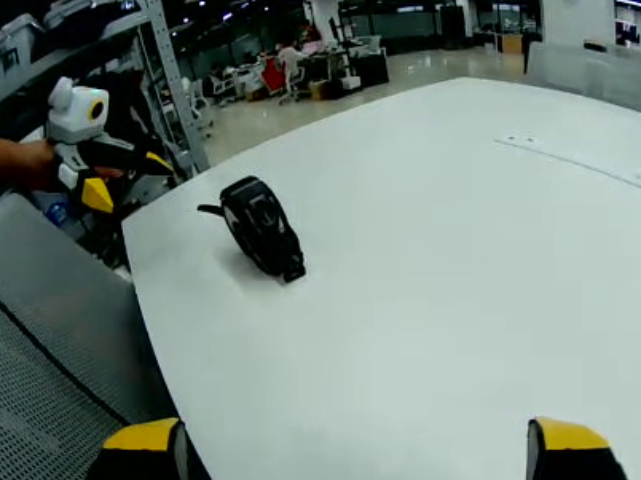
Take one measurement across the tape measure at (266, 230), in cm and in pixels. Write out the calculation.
Physical span: about 11.3 cm
Edges: (223, 188), (306, 269)
Span in pixels = sqrt((306 - 223)^2 + (269 - 188)^2) = 116 px
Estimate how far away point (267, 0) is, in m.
4.635
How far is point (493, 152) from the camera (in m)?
0.482
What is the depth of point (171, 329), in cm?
29.0
